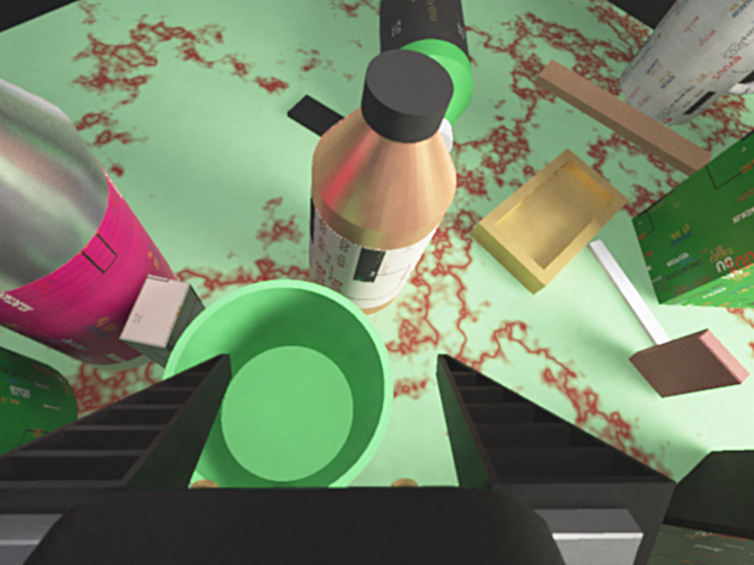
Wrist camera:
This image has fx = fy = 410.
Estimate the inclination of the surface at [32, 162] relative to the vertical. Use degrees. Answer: about 28 degrees
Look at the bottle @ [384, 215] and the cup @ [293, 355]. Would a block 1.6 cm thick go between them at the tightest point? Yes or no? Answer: yes
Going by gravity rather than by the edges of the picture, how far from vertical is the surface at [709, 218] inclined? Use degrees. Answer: about 0 degrees
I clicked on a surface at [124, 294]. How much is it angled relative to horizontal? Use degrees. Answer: about 90 degrees
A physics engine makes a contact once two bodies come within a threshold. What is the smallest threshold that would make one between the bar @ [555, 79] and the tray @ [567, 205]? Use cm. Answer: about 7.1 cm
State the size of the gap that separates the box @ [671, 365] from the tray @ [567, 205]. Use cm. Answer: about 7.2 cm
